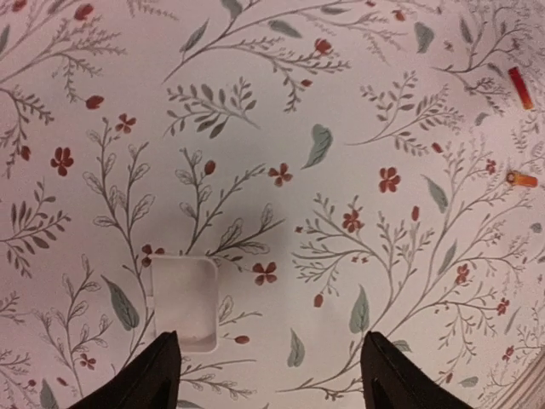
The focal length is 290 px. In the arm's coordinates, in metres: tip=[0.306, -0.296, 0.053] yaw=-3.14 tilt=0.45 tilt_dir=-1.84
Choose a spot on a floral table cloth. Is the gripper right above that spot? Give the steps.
Floral table cloth: pixel (324, 146)
Spot straight below the gripper: (256, 295)
Offset right in the picture ≈ 0.039 m
Offset up in the picture ≈ 0.084 m
Picture right, in the arm's axes = (cos(yaw), sin(yaw)) = (cos(-3.14), sin(-3.14)) = (-1.000, -0.002)
Picture up, in the arm's axes = (-sin(yaw), cos(yaw)) = (0.002, -1.000)
Move = offset right × picture right + offset up × picture up = 0.039 × (-1.000, -0.002) + 0.084 × (0.002, -1.000) = (-0.039, -0.084) m
Goal = tip + move = (0.306, -0.296) + (-0.039, -0.084) = (0.267, -0.380) m
Distance to move = √((-0.039)² + (-0.084)²) = 0.093 m
Lined up (within 0.02 m)? 0.093 ≥ 0.02, so no
